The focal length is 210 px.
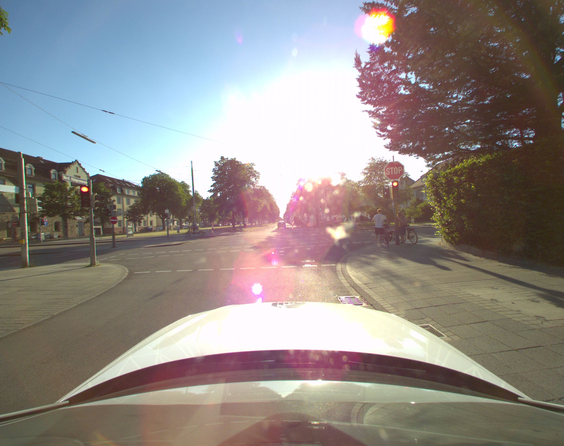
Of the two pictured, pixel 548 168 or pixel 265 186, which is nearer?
pixel 548 168

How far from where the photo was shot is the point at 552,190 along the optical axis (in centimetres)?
447

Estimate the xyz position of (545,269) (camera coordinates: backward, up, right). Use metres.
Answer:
(-4.66, -1.05, 5.73)

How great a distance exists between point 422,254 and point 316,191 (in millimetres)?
30112

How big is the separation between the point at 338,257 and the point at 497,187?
5.08 metres

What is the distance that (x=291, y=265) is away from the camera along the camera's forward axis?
24.0ft

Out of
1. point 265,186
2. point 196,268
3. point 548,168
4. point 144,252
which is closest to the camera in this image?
point 548,168

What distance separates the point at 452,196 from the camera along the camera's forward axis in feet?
23.3

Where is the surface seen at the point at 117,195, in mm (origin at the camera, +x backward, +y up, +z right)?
(-60354, 7418, -48299)

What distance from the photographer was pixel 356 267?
257 inches

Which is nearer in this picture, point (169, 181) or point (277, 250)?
point (277, 250)

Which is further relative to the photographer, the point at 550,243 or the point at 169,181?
the point at 169,181

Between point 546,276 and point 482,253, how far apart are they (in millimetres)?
2464

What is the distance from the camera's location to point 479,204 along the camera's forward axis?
6097 millimetres

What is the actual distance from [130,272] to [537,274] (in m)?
10.7

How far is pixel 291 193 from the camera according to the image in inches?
2291

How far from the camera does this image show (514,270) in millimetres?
4778

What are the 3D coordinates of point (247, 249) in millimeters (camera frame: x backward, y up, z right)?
(-11496, -1515, -2087)

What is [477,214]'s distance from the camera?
6.42 m

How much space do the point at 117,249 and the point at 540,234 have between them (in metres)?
19.8

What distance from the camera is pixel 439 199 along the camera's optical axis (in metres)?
8.23

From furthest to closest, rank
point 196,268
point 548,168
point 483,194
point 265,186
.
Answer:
point 265,186 > point 196,268 > point 483,194 > point 548,168

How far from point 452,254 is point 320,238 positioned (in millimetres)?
9314
